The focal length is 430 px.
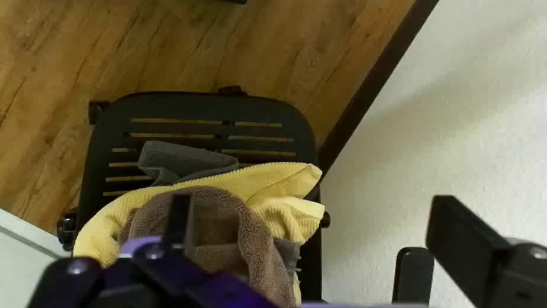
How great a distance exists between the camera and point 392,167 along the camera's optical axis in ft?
3.799

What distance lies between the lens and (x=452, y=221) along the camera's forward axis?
0.150 m

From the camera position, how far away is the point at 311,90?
1.467 metres

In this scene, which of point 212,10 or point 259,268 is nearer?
point 259,268

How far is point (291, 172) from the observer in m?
0.849

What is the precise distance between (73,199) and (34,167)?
0.493 ft

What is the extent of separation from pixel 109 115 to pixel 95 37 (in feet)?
2.023

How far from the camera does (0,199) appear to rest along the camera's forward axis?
1242 mm

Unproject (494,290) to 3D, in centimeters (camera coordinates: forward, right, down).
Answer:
(9.9, 4.7, 3.0)

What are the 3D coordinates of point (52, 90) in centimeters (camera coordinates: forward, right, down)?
(122.0, -64.5, -18.7)

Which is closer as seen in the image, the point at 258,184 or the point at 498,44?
the point at 258,184

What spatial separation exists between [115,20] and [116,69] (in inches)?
5.47

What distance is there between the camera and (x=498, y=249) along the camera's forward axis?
0.132 metres

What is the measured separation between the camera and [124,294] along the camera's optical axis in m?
0.108

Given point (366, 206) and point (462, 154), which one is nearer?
point (462, 154)

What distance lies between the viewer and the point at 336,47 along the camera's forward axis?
1.465 m

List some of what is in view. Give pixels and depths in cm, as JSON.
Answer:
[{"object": "crumpled brown cloth towel", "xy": [255, 238], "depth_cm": 66.5}]

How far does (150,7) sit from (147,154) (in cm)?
67.1
